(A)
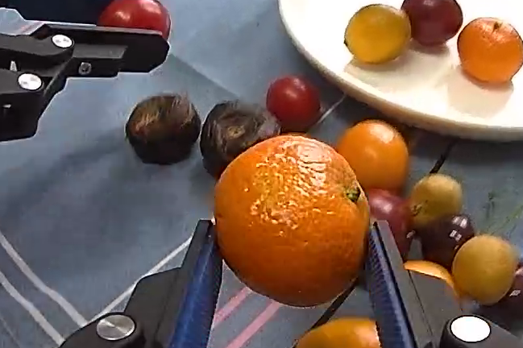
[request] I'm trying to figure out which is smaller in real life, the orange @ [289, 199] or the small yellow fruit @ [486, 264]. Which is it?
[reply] the small yellow fruit
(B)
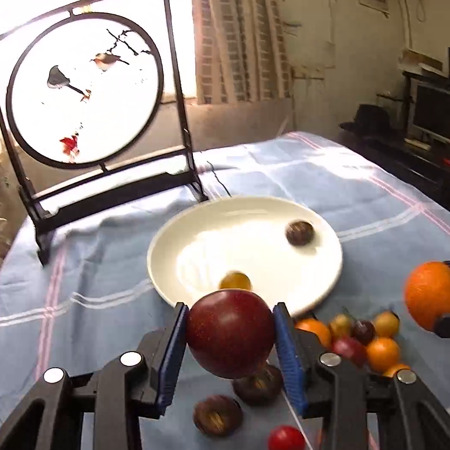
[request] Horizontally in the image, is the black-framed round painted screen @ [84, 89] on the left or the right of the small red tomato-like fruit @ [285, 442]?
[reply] left
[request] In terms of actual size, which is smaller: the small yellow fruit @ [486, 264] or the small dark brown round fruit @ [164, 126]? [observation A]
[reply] the small yellow fruit
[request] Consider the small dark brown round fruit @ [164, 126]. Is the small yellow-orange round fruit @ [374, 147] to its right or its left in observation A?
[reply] right
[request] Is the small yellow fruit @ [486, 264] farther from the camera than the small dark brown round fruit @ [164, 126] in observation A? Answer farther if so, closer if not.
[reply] closer
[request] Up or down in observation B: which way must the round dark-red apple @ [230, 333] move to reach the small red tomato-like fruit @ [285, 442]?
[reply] down
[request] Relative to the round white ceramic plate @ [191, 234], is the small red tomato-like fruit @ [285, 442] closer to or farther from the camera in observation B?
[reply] closer
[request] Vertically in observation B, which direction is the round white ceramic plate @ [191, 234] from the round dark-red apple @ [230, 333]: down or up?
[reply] up
